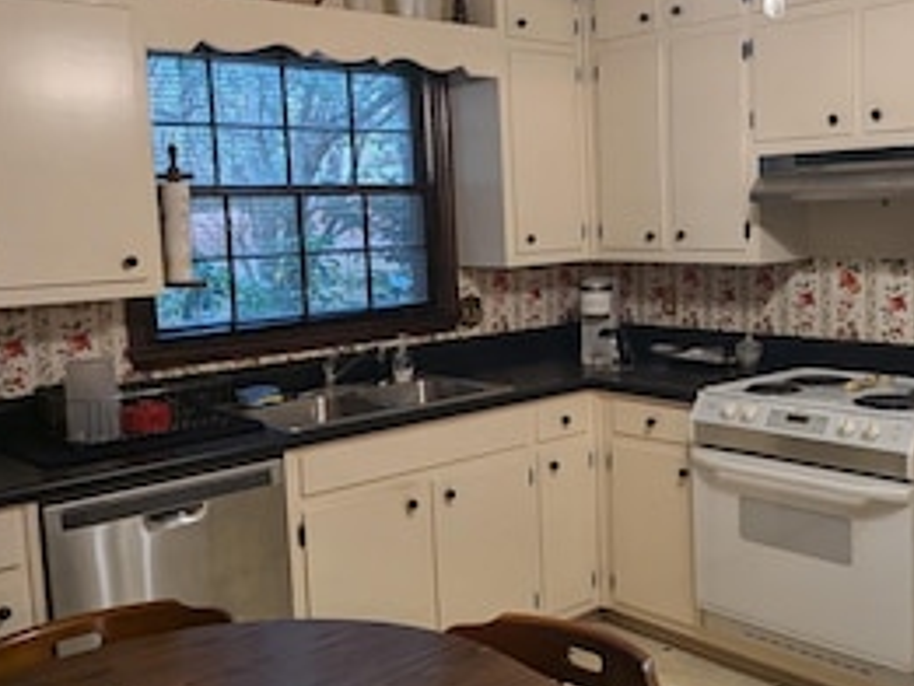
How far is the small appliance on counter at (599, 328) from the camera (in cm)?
405.5
